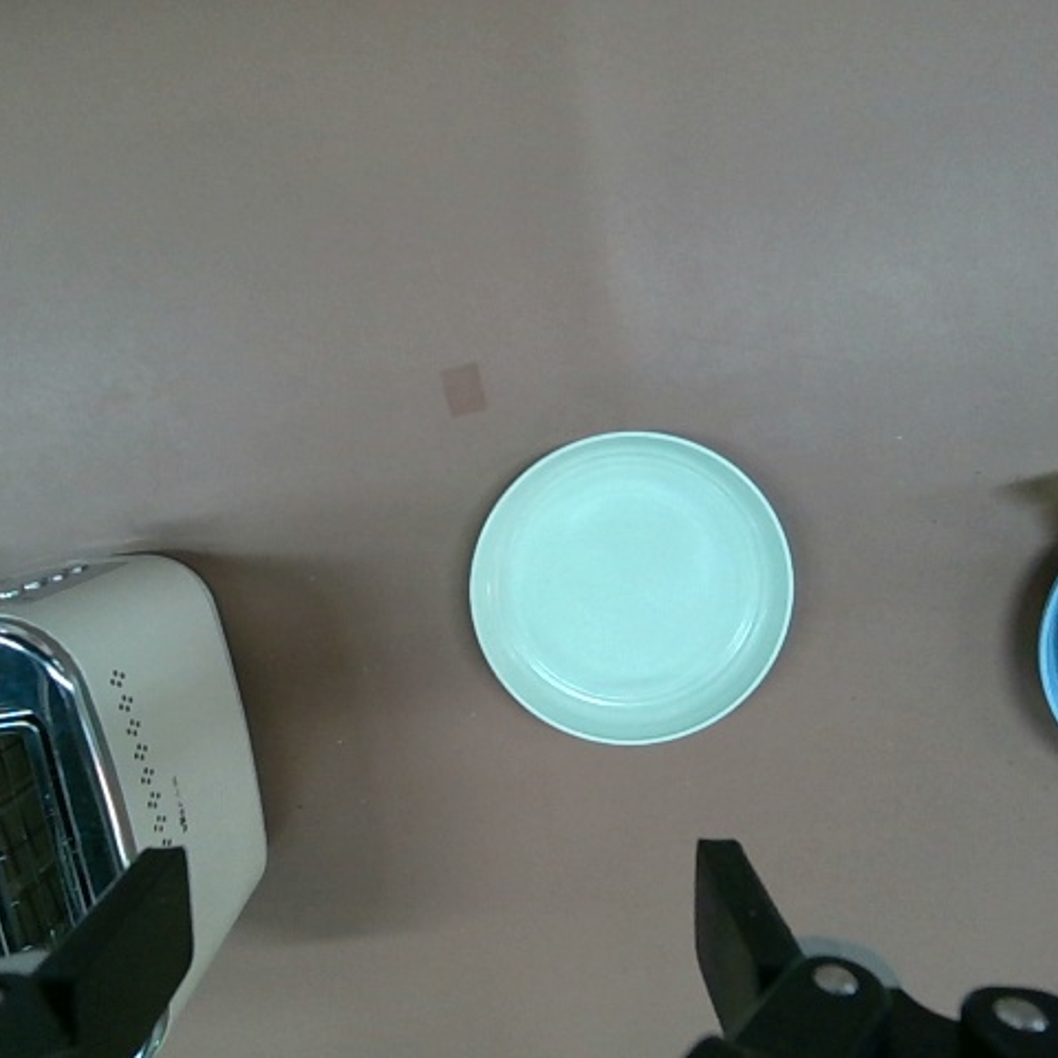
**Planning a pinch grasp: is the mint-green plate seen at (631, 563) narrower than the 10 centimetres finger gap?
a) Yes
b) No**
b

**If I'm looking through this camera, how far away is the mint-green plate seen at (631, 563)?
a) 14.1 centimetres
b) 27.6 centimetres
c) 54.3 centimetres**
c

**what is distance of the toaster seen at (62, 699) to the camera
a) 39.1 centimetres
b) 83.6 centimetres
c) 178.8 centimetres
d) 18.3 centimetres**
a

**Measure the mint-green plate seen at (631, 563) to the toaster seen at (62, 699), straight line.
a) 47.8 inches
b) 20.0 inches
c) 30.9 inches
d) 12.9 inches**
d

